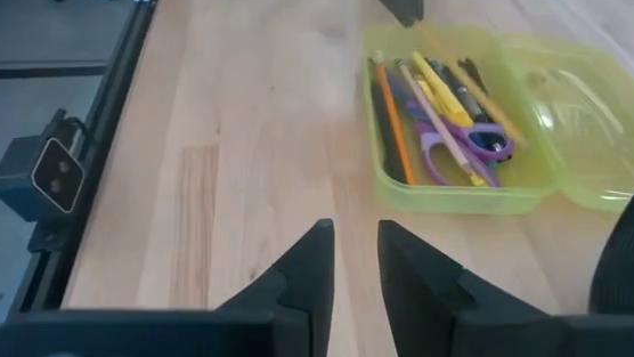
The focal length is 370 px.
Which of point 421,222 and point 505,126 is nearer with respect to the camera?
point 421,222

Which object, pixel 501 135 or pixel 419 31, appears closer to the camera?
pixel 501 135

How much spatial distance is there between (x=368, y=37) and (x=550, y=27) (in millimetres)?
255

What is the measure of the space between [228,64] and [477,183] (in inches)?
11.07

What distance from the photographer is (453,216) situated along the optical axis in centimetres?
28.9

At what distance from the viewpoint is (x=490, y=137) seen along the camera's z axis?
1.024 ft

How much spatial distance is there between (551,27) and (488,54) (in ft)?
0.47

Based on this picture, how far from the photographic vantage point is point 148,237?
27.2 cm

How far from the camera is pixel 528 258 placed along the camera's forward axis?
0.873ft

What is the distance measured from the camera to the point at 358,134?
0.34 metres

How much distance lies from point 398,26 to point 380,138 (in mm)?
142

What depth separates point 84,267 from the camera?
257 millimetres

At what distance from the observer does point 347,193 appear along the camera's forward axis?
11.81 inches

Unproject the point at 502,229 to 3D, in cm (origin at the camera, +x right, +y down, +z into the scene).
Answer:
(14.2, 3.9, 28.1)

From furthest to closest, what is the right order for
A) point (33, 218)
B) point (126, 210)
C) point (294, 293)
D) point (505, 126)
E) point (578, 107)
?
point (578, 107) → point (505, 126) → point (126, 210) → point (33, 218) → point (294, 293)

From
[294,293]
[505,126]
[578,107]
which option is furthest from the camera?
[578,107]

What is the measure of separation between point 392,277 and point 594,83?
0.44 m

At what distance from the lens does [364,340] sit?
0.753ft

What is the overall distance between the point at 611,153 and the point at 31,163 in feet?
1.53

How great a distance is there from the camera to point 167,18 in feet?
1.51

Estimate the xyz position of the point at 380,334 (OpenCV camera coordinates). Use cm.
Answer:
(4.0, 9.8, 23.1)

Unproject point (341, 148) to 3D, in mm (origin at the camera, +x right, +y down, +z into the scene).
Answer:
(22, -26, 331)

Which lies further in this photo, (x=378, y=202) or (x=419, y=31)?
(x=419, y=31)
